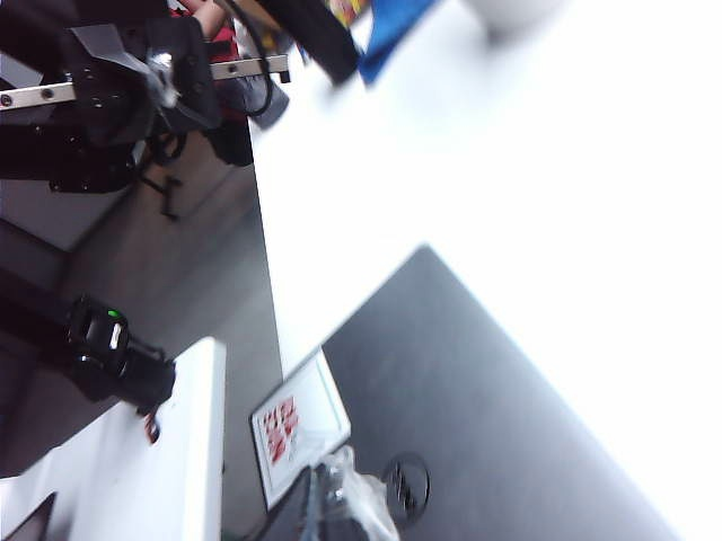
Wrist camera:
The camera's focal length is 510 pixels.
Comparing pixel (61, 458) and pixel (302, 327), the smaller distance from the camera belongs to pixel (302, 327).
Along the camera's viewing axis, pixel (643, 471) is twenty-six centimetres out.
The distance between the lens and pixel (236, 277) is two hundred twenty-six centimetres.
